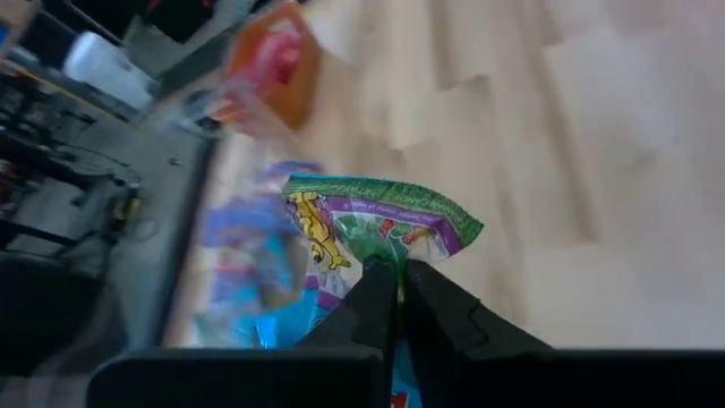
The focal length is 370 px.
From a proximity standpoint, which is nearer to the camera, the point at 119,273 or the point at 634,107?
the point at 634,107

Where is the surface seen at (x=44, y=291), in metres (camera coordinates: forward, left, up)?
(1.965, 1.738, -0.457)

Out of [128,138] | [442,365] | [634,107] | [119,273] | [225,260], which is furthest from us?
[128,138]

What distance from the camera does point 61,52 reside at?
349.0 cm

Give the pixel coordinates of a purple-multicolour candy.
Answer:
(380, 221)

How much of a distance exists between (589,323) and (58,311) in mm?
2474

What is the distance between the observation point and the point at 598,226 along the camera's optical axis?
0.205 metres

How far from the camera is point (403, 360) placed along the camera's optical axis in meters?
0.096

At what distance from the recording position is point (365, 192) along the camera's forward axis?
0.365 feet

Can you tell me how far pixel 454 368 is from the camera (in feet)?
0.199

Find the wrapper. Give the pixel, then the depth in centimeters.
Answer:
(360,231), 11.0 centimeters

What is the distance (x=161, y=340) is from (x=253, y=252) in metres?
0.162

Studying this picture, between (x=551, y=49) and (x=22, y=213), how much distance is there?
18.228ft

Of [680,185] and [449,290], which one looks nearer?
[449,290]

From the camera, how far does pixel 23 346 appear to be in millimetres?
1679

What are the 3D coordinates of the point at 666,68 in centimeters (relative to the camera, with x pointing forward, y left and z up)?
(21.9, -18.2, 8.4)

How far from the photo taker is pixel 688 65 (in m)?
0.213

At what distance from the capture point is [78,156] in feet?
11.581

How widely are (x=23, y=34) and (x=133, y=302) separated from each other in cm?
281.3
